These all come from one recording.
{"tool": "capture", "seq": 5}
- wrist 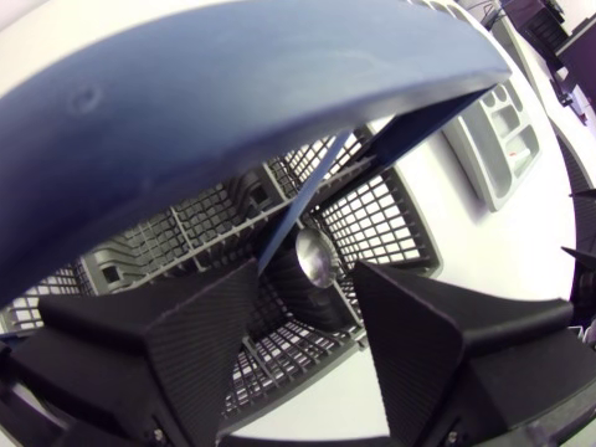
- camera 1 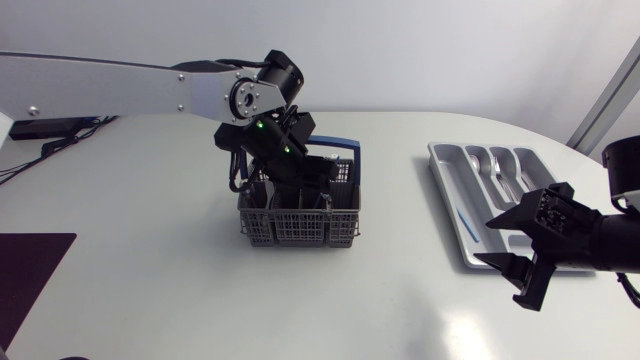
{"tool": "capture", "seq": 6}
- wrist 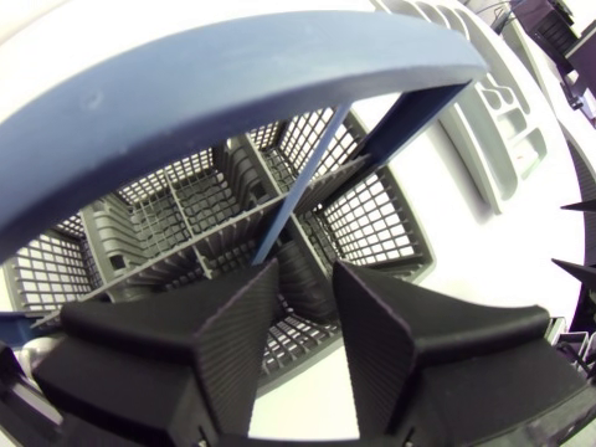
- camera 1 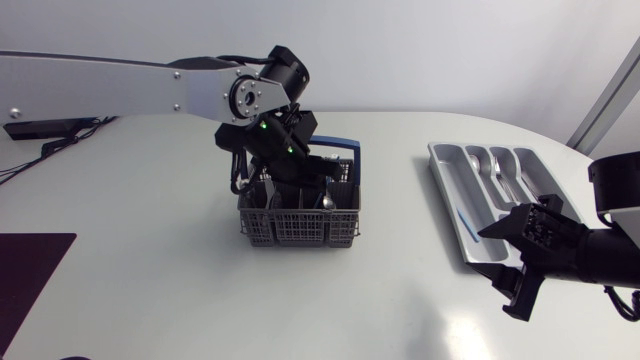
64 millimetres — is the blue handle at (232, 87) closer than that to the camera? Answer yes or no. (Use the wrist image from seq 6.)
Yes
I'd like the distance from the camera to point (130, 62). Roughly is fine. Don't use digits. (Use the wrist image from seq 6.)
Twenty-five millimetres
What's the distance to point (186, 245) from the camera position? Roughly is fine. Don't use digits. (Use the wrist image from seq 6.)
One hundred sixteen millimetres
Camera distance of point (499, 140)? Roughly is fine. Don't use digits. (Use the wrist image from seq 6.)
Three hundred fourteen millimetres
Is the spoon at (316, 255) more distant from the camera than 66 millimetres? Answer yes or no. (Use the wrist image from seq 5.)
Yes
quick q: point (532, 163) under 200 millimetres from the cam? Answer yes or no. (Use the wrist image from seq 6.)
No
